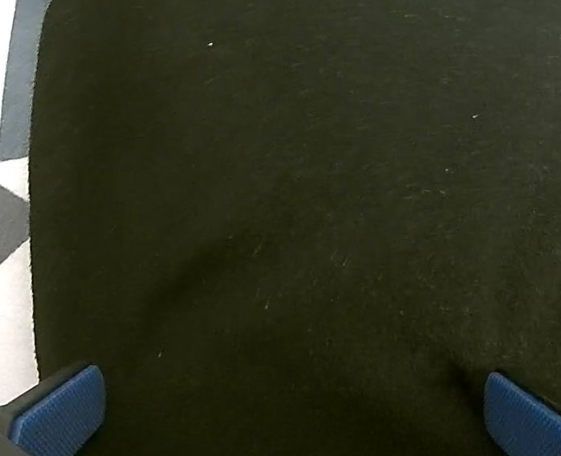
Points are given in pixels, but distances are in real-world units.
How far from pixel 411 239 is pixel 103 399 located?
101 mm

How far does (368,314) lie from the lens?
0.169 metres

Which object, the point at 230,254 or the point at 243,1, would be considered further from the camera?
the point at 243,1

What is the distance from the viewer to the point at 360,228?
18.3 centimetres

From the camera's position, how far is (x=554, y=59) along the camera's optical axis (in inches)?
8.79

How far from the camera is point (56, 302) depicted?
17.0cm

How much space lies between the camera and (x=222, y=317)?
0.552ft

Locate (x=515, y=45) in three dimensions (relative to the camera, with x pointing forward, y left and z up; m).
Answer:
(0.226, -0.096, 0.075)

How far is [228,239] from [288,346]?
38 mm

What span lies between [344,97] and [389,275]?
0.071m

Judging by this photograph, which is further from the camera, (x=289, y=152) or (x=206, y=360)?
(x=289, y=152)

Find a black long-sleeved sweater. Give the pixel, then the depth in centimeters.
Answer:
[370,85], 21.3 centimeters

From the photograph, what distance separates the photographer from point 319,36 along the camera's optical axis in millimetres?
225

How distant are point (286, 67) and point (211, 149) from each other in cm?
4.6

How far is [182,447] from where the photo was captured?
150 millimetres

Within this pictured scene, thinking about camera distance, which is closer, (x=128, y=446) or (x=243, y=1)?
(x=128, y=446)

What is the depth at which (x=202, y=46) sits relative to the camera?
0.222m

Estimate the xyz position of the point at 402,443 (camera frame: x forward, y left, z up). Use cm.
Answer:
(15.0, -3.2, -5.7)
